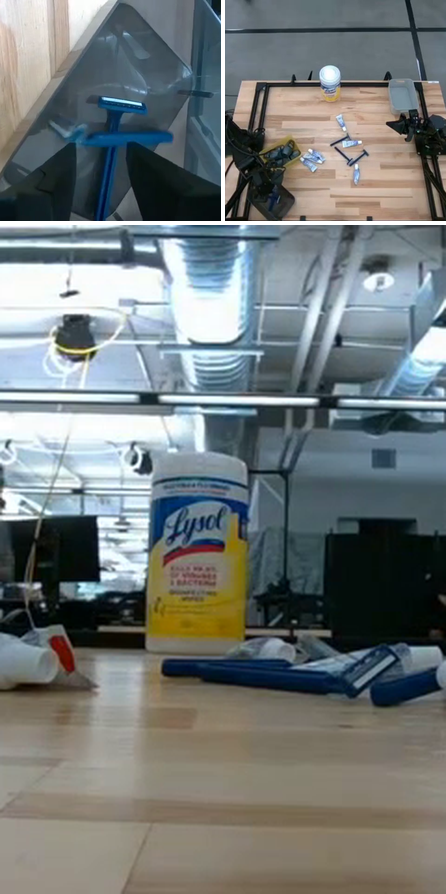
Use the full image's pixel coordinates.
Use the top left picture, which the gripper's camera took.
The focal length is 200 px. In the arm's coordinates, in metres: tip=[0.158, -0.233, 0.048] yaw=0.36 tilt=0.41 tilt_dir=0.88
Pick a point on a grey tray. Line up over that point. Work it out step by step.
Grey tray: at (133, 67)
Spot straight below the gripper: (72, 125)
Gap right in the picture ≈ 0.058 m
Gap up in the picture ≈ 0.048 m
Picture right, in the arm's axes = (cos(yaw), sin(yaw)) = (cos(0.36), sin(0.36)) = (0.936, 0.352)
Picture up, in the arm's axes = (-sin(yaw), cos(yaw)) = (-0.352, 0.936)
Move = gap right × picture right + gap up × picture up = 0.058 × (0.936, 0.352) + 0.048 × (-0.352, 0.936) = (0.037, 0.065) m
Goal = tip + move = (0.158, -0.233) + (0.037, 0.065) = (0.195, -0.168) m
Distance to move = √(0.037² + 0.065²) = 0.075 m
Lined up before moving (within 0.02 m)? 0.075 ≥ 0.02, so no
